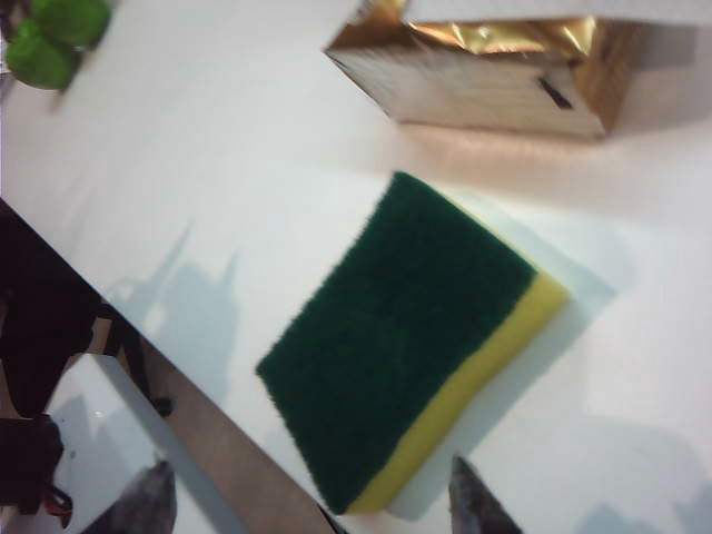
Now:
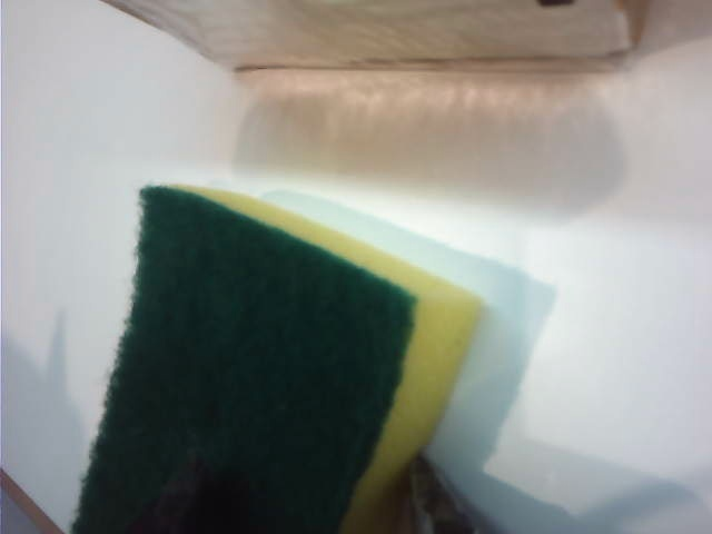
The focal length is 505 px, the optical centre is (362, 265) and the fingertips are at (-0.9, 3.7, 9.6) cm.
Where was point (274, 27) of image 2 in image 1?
[432, 102]
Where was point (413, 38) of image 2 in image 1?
[501, 117]
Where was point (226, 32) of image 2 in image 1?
[406, 101]
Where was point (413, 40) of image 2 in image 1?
[501, 118]
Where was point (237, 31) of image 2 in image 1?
[412, 101]
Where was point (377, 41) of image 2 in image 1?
[483, 116]
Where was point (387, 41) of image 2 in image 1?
[488, 117]
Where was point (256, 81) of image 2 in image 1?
[410, 130]
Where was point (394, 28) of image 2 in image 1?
[494, 111]
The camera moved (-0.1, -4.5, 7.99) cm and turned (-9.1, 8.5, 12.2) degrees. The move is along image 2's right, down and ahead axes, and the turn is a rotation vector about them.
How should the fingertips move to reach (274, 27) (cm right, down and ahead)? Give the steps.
In image 1: (432, 102)
Lens distortion: small
Without the rotation = (432, 102) rotated by (9.1, -8.5, -12.2) degrees = (312, 5)
Shift in x = 312 − 274 = 38 px
Pixels from centre = 312 − 362 = -50 px
Depth = (focal length × move right − pixels from centre × move ahead) ÷ shift = (505 × (-0.1) − (-50) × 7.99) ÷ 38 = (-50.5 − (-399.5)) ÷ 38 = 349 ÷ 38 = 9.2 cm
Right of the camera = (x − centre x) × depth ÷ focal length = (274 − 362) × 9.2 ÷ 505 = -1.6 cm
Down from the camera = (y − centre y) × depth ÷ focal length = (27 − 265) × 9.2 ÷ 505 = -4.3 cm
Offset = (right, down, depth) − fingertips = (-1.6, -4.3, 9.2) − (-0.9, 3.7, 9.6) = (-0.7, -8.0, -0.4) cm
Between the fingers? no
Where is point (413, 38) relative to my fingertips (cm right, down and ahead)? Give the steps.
In image 1: (501, 117)
Lens distortion: small
Without the rotation = (501, 117) rotated by (9.1, -8.5, -12.2) degrees = (386, 11)
Shift in x = 386 − 413 = -27 px
Pixels from centre = 386 − 362 = 24 px
Depth = (focal length × move right − pixels from centre × move ahead) ÷ shift = (505 × (-0.1) − 24 × 7.99) ÷ (-27) = (-50.5 − 191.76) ÷ (-27) = -242.26 ÷ (-27) = 9.0 cm
Right of the camera = (x − centre x) × depth ÷ focal length = (413 − 362) × 9.0 ÷ 505 = 0.9 cm
Down from the camera = (y − centre y) × depth ÷ focal length = (38 − 265) × 9.0 ÷ 505 = -4.0 cm
Offset = (right, down, depth) − fingertips = (0.9, -4.0, 9.0) − (-0.9, 3.7, 9.6) = (1.8, -7.7, -0.6) cm
Between the fingers? no
